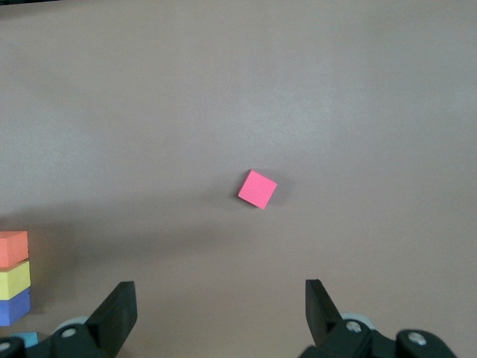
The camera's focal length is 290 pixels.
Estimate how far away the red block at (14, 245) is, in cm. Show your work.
Real span ≈ 7.1 cm
Opposite edges: (14, 231), (14, 265)
Span in pixels = 265 − 231 = 34 px
Depth = focal length × real span / span in pixels = 290 × 7.1 / 34 = 60.6 cm
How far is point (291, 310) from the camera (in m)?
0.672
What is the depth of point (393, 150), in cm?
63.8
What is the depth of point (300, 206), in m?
0.649
